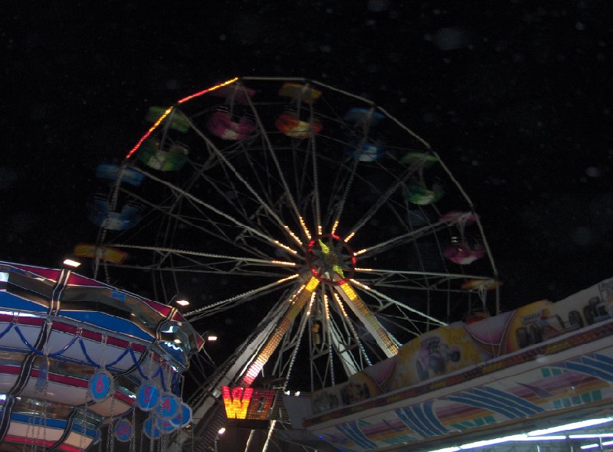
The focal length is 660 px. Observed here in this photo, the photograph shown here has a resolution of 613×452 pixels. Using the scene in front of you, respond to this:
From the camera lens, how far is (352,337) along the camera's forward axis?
15.2 metres

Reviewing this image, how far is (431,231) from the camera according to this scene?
1566 centimetres

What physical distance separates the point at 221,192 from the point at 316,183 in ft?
7.21

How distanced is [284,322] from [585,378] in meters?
6.96

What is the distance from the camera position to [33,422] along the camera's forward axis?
8422 millimetres

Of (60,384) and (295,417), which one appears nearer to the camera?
(60,384)

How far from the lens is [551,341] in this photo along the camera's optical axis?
811 cm

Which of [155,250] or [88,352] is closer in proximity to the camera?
[88,352]

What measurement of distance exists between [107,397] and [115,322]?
35.6 inches

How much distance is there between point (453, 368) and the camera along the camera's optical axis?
9805 mm

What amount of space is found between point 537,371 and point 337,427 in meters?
5.22

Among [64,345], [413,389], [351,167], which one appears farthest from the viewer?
[351,167]

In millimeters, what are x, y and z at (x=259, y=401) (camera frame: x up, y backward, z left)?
(-3500, -13203, 942)

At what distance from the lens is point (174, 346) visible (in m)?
8.88

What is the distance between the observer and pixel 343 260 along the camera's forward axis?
14.6 meters

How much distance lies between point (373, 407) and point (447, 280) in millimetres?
5290

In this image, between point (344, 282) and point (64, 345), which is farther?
point (344, 282)

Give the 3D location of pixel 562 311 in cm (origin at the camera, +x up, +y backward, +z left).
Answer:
(-104, -802, -311)

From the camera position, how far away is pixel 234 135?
565 inches

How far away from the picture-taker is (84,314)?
25.4ft

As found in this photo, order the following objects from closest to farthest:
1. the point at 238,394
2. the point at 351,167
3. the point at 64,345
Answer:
the point at 64,345 < the point at 238,394 < the point at 351,167

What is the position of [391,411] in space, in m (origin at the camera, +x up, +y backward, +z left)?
(-3.15, -11.21, -1.45)

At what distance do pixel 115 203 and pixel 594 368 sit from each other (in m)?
9.41
